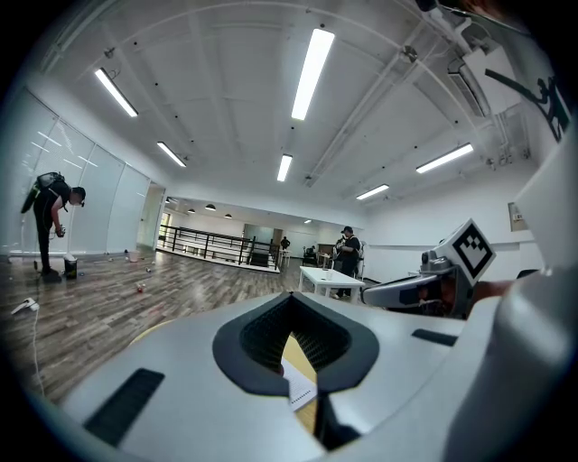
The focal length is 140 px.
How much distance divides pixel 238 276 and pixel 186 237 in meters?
3.091

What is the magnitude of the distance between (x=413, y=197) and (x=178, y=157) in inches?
276.13

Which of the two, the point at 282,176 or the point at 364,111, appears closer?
the point at 364,111

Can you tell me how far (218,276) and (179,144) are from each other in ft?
13.359

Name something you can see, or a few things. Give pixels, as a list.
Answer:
- book (298,384)

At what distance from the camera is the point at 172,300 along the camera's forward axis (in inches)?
56.31

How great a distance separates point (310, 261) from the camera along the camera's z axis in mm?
5694

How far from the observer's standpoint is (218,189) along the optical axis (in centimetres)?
445.5

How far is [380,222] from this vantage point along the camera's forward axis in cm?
476.2

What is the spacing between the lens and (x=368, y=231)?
536.7 cm

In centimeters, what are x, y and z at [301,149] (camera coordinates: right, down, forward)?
(30.2, -210.4, 330.2)

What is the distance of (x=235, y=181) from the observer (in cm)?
456.5

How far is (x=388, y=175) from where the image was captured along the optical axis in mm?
3272

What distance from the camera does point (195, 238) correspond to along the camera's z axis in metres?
4.629

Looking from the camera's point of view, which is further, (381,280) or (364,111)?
(381,280)

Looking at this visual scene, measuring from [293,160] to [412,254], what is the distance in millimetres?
4707

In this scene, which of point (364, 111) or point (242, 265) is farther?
point (242, 265)

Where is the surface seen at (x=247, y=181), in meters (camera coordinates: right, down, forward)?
(-1.533, -1.693, 4.643)
